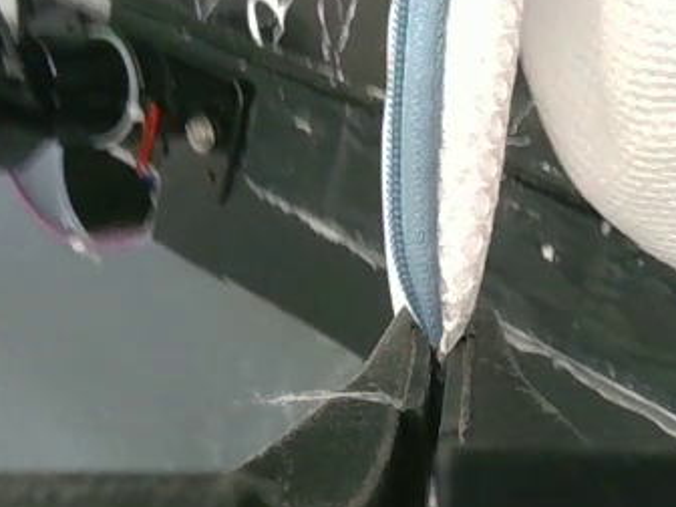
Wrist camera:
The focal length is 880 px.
Which is the more faraway one, the point at (413, 254) or the point at (373, 1)?
Answer: the point at (373, 1)
Looking at this photo, what's the depth of the point at (165, 45)? No need to be exact.
Answer: 20 inches
Tell me by how much the point at (556, 397) is farther from the camera than the point at (469, 328). No need to be exact.
Answer: 10 inches
Of the point at (127, 443) and the point at (451, 13), which is a longer way from the camera?
Answer: the point at (127, 443)
Measure the straight-line distance from the point at (469, 328) to the point at (127, 443). No need to be exact.
Answer: 20 inches
